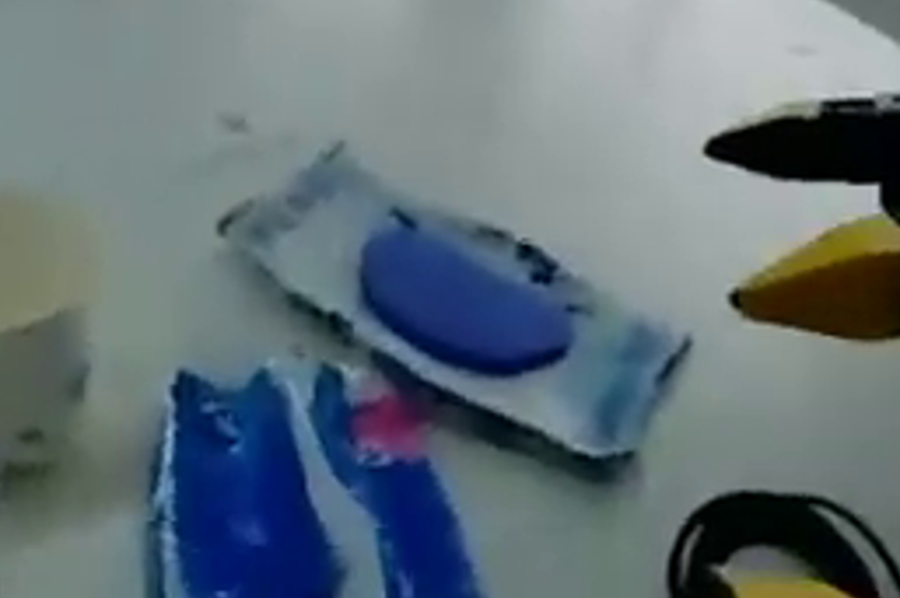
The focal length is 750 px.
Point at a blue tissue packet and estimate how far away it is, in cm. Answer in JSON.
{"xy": [586, 403], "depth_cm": 30.3}
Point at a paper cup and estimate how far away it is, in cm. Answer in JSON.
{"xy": [1, 274], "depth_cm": 21.6}
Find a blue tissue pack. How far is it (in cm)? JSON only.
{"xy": [306, 543], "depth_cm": 21.9}
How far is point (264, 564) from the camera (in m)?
0.213
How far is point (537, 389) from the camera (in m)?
0.309
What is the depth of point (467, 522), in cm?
25.6
